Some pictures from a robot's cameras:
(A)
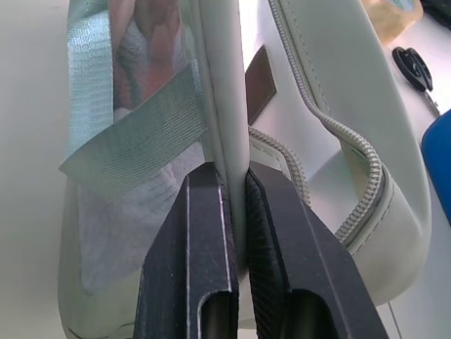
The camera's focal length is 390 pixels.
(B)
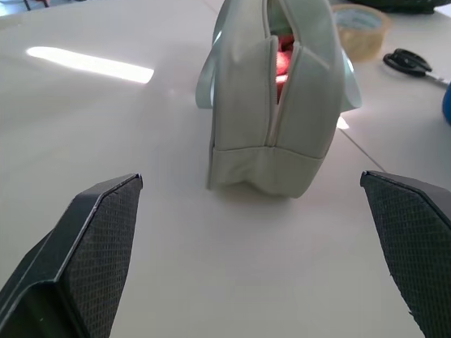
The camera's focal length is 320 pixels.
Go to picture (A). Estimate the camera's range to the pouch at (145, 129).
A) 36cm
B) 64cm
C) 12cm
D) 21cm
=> C
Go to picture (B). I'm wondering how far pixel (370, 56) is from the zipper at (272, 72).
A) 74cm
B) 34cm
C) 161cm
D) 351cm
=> B
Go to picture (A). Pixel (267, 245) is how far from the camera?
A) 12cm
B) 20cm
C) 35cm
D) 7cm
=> D
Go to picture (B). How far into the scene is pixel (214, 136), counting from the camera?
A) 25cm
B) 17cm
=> A
